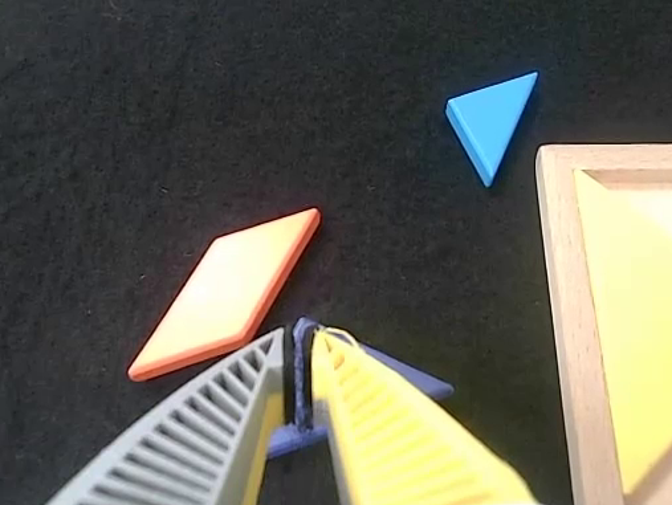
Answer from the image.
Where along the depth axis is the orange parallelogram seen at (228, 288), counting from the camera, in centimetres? 19 cm
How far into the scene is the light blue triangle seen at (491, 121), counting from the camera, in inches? 8 in
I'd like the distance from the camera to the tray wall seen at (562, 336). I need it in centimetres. 17 cm
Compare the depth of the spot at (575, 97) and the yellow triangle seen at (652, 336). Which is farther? The spot at (575, 97)
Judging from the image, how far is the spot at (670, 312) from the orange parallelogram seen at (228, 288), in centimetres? 13 cm
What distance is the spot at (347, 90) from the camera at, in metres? 0.22 m
